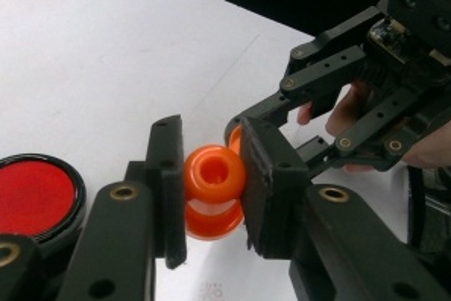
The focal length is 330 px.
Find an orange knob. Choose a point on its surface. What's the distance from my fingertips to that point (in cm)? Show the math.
Where the fingertips would meet: at (202, 162), depth: about 10.8 cm
Orange knob: at (213, 166), depth: about 10.1 cm
Forward = object depth - fingertip depth = 10.1 - 10.8 = -0.7 cm
Right of the fingertips: about 0.3 cm
Down from the fingertips: about 0.2 cm
Distance = sqrt(forward^2 + right^2 + down^2) = sqrt((-0.7)^2 + 0.3^2 + 0.2^2) = 0.8 cm
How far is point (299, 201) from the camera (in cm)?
8.1
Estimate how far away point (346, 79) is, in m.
0.186
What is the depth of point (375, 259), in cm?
5.7
